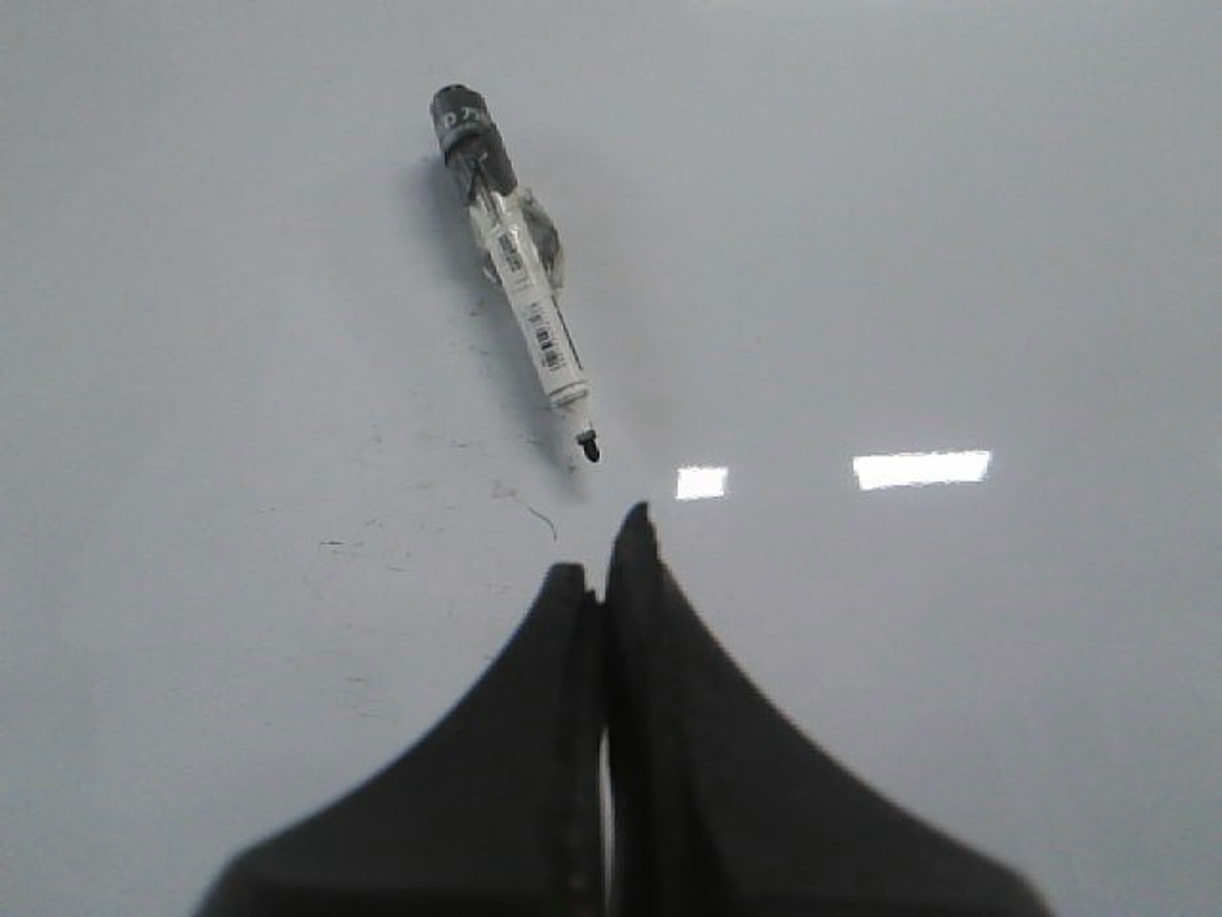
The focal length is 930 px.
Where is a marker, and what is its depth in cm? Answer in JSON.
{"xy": [516, 234], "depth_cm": 32.3}
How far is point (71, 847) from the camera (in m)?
0.32
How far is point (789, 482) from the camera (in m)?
0.33
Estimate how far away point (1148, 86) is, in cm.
35.4
